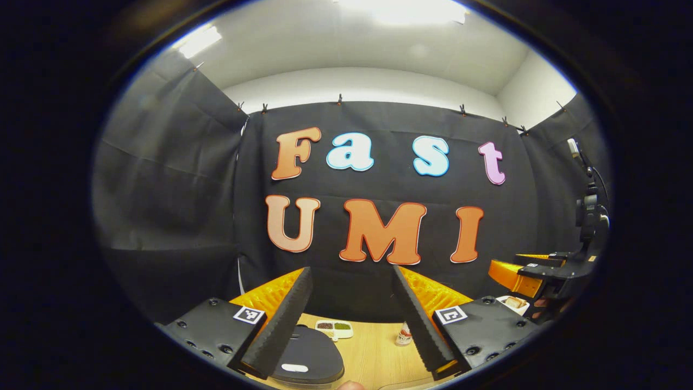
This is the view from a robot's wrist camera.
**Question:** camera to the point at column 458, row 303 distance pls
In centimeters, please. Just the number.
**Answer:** 6.9

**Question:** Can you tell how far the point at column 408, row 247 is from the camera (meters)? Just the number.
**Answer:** 0.676

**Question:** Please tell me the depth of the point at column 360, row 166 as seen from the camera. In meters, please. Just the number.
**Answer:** 0.819

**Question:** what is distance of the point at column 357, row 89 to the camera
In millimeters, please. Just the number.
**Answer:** 1099

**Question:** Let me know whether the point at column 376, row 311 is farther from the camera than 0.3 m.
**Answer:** Yep.

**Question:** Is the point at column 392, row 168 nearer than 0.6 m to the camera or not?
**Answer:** Nope.

